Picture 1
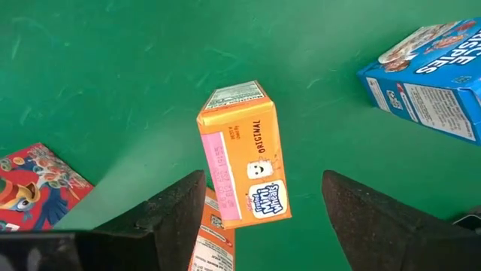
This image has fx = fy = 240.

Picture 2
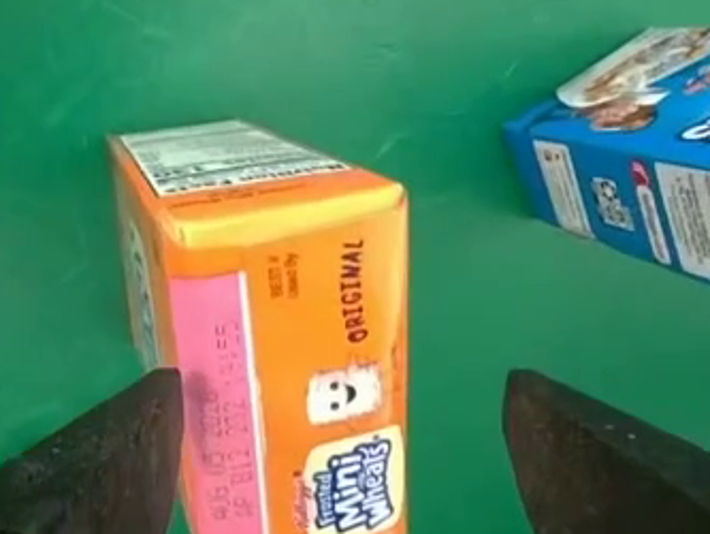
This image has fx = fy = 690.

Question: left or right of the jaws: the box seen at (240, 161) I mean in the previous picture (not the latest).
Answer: left

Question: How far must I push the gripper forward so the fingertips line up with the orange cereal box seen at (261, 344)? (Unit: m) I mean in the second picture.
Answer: roughly 0.007 metres

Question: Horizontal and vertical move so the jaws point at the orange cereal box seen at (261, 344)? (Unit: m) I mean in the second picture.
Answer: 0.014 metres left, 0.006 metres up

